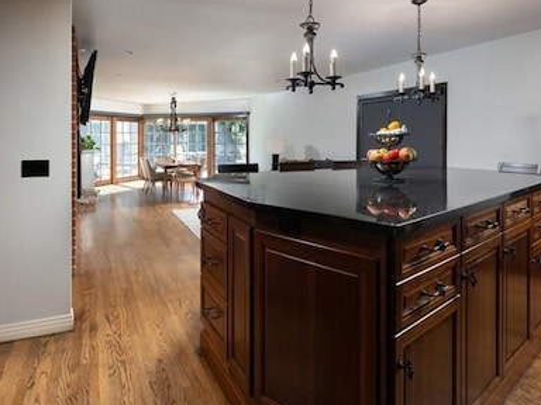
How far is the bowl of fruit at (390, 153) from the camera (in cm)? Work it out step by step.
Edges: (368, 163), (407, 126)
Actual size ≈ 31.3 cm
Apparent size = √((407 - 368)² + (163 - 126)²) = 54 px
Focal length ≈ 430 px
Distance = focal length × actual size / apparent size = 430 × 31.3 / 54 = 249.2 cm
